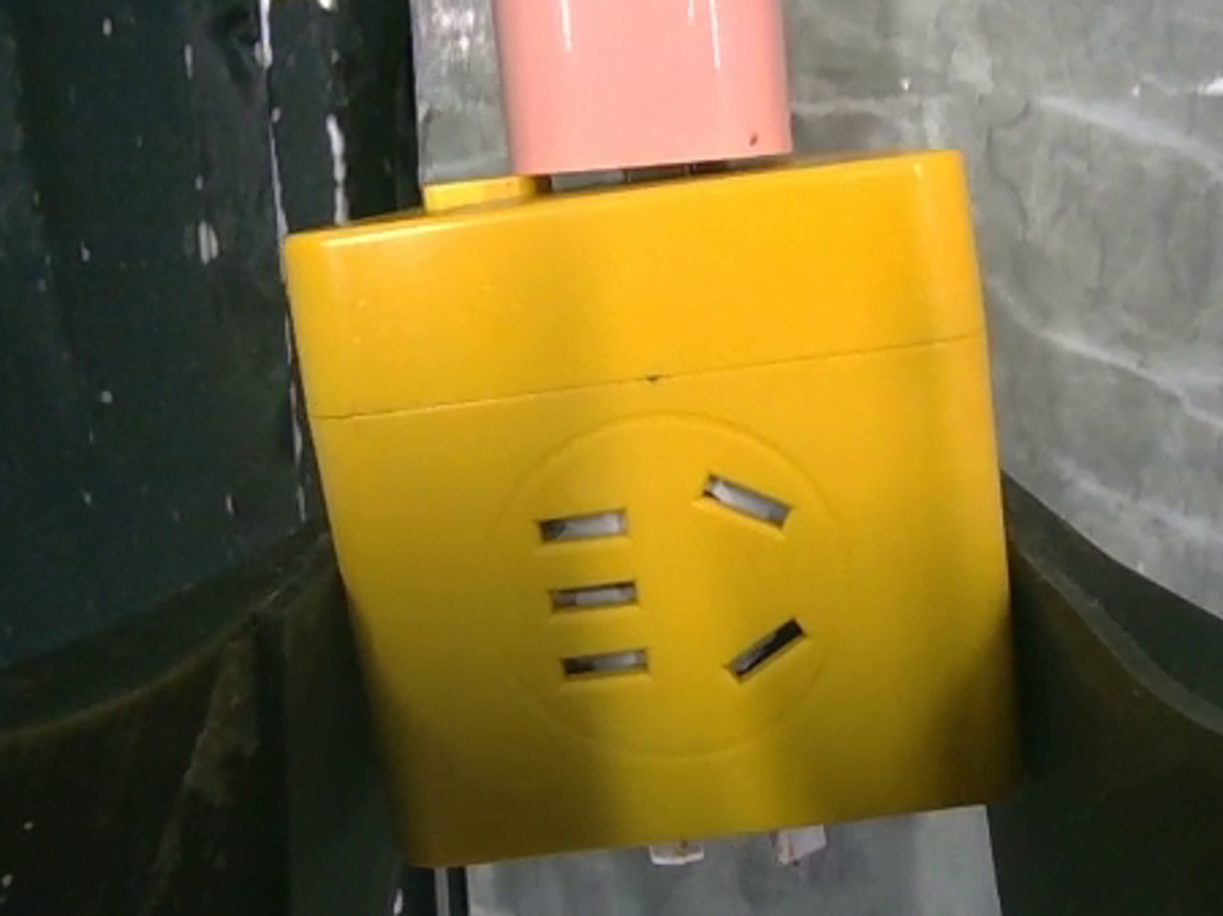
Operator: I'm about to grab the yellow plastic cube socket. How wide is it?
Robot: about 5.7cm
Operator: So how far away from us is the yellow plastic cube socket in this picture?
Robot: about 9.8cm
